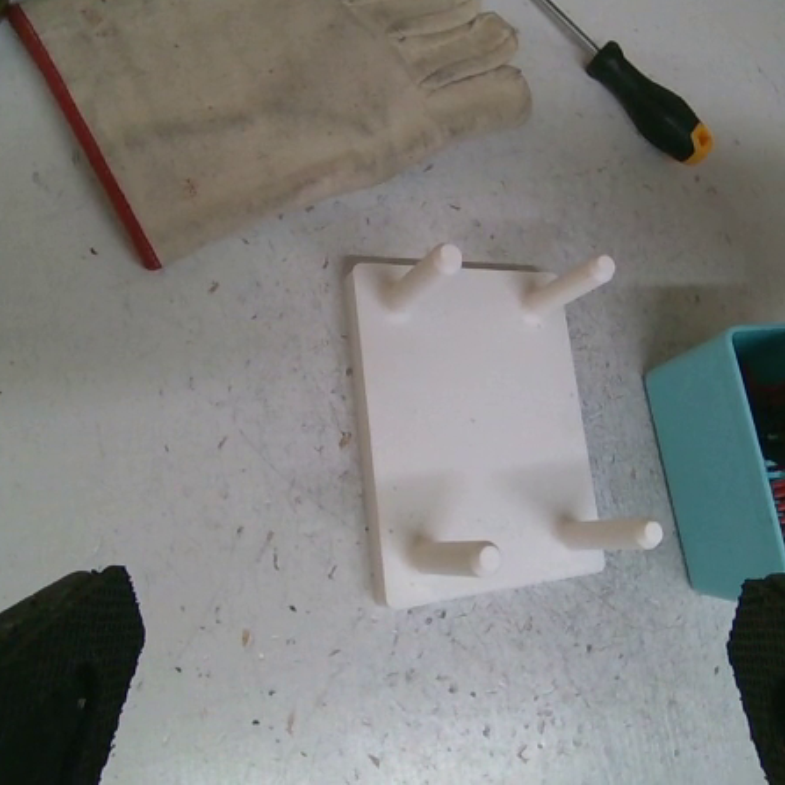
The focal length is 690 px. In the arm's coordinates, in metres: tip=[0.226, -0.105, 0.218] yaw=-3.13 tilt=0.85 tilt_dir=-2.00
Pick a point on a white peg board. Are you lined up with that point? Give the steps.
White peg board: pixel (468, 394)
Where the gripper would land if it went straight down: (221, 594)
Gap right in the image ~ 0.107 m
Gap up in the image ~ 0.092 m
Image right, in the arm's axes = (cos(yaw), sin(yaw)) = (cos(-3.13), sin(-3.13)) = (-1.000, -0.012)
Image up, in the arm's axes = (-sin(yaw), cos(yaw)) = (0.012, -1.000)
Move = gap right * image right + gap up * image up = 0.107 * (-1.000, -0.012) + 0.092 * (0.012, -1.000) = (-0.106, -0.093) m
New position = tip + move = (0.226, -0.105) + (-0.106, -0.093) = (0.120, -0.198) m
Distance to move = sqrt((-0.106)**2 + (-0.093)**2) = 0.141 m
Lined up (within 0.02 m)? 0.141 >= 0.02, so no
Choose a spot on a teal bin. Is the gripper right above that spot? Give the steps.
Teal bin: pixel (720, 496)
Where the gripper would land if it went straight down: (221, 594)
Gap right in the image ~ 0.243 m
Gap up in the image ~ 0.046 m
Image right, in the arm's axes = (cos(yaw), sin(yaw)) = (cos(-3.13), sin(-3.13)) = (-1.000, -0.012)
Image up, in the arm's axes = (-sin(yaw), cos(yaw)) = (0.012, -1.000)
Move = gap right * image right + gap up * image up = 0.243 * (-1.000, -0.012) + 0.046 * (0.012, -1.000) = (-0.242, -0.049) m
New position = tip + move = (0.226, -0.105) + (-0.242, -0.049) = (-0.016, -0.154) m
Distance to move = sqrt((-0.242)**2 + (-0.049)**2) = 0.247 m
Lined up (within 0.02 m)? 0.247 >= 0.02, so no
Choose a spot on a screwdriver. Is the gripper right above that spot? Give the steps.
Screwdriver: pixel (659, 113)
Where the gripper would land if it went straight down: (221, 594)
Gap right in the image ~ 0.240 m
Gap up in the image ~ 0.290 m
Image right, in the arm's axes = (cos(yaw), sin(yaw)) = (cos(-3.13), sin(-3.13)) = (-1.000, -0.012)
Image up, in the arm's axes = (-sin(yaw), cos(yaw)) = (0.012, -1.000)
Move = gap right * image right + gap up * image up = 0.240 * (-1.000, -0.012) + 0.290 * (0.012, -1.000) = (-0.237, -0.293) m
New position = tip + move = (0.226, -0.105) + (-0.237, -0.293) = (-0.011, -0.398) m
Distance to move = sqrt((-0.237)**2 + (-0.293)**2) = 0.377 m
Lined up (within 0.02 m)? 0.377 >= 0.02, so no
